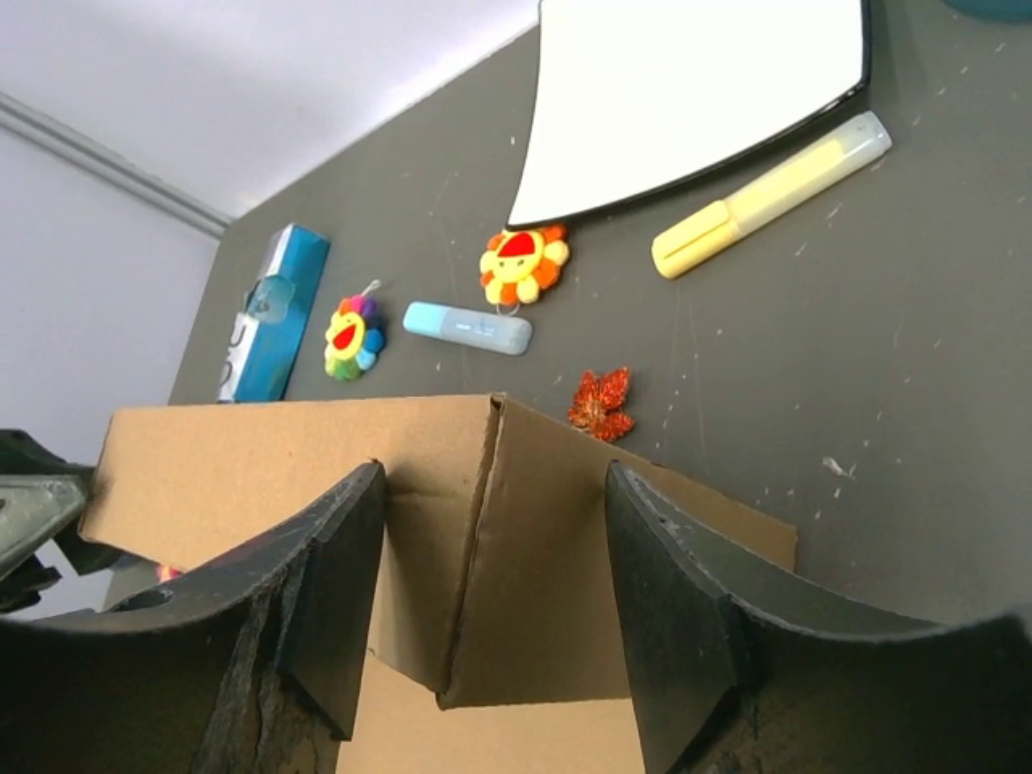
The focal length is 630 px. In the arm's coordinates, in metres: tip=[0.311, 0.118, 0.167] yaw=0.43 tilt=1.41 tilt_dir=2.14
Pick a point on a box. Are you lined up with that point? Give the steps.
Box: pixel (495, 605)
Where the gripper would land, going straight down: (500, 478)
Gap right in the image ≈ 0.005 m
Gap up in the image ≈ -0.031 m
Image right, in the arm's axes = (cos(yaw), sin(yaw)) = (cos(0.43), sin(0.43)) = (0.909, 0.417)
Image up, in the arm's axes = (-sin(yaw), cos(yaw)) = (-0.417, 0.909)
Move = gap right × image right + gap up × image up = 0.005 × (0.909, 0.417) + (-0.031) × (-0.417, 0.909) = (0.017, -0.026) m
New position = tip + move = (0.311, 0.118) + (0.017, -0.026) = (0.328, 0.092) m
Length of the move = √(0.017² + (-0.026)²) = 0.031 m
Lined up (within 0.02 m)? 0.031 ≥ 0.02, so no
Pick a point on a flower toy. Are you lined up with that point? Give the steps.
Flower toy: pixel (521, 265)
Where the gripper would land, going straight down: (500, 478)
Gap right in the image ≈ -0.104 m (measured in the arm's xy plane; from this camera angle, the point appears right of the landing spot)
Gap up in the image ≈ 0.202 m
Image right, in the arm's axes = (cos(yaw), sin(yaw)) = (cos(0.43), sin(0.43)) = (0.909, 0.417)
Image up, in the arm's axes = (-sin(yaw), cos(yaw)) = (-0.417, 0.909)
Move = gap right × image right + gap up × image up = -0.104 × (0.909, 0.417) + 0.202 × (-0.417, 0.909) = (-0.179, 0.140) m
New position = tip + move = (0.311, 0.118) + (-0.179, 0.140) = (0.132, 0.258) m
Length of the move = √((-0.179)² + 0.140²) = 0.227 m
Lined up (within 0.02 m)? 0.227 ≥ 0.02, so no
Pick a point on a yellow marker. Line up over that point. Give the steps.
Yellow marker: pixel (861, 141)
Where the gripper would land, going straight down: (500, 478)
Gap right in the image ≈ 0.087 m
Gap up in the image ≈ 0.178 m
Image right, in the arm's axes = (cos(yaw), sin(yaw)) = (cos(0.43), sin(0.43)) = (0.909, 0.417)
Image up, in the arm's axes = (-sin(yaw), cos(yaw)) = (-0.417, 0.909)
Move = gap right × image right + gap up × image up = 0.087 × (0.909, 0.417) + 0.178 × (-0.417, 0.909) = (0.005, 0.198) m
New position = tip + move = (0.311, 0.118) + (0.005, 0.198) = (0.316, 0.316) m
Length of the move = √(0.005² + 0.198²) = 0.198 m
Lined up to begin with (within 0.02 m)? 0.198 ≥ 0.02, so no
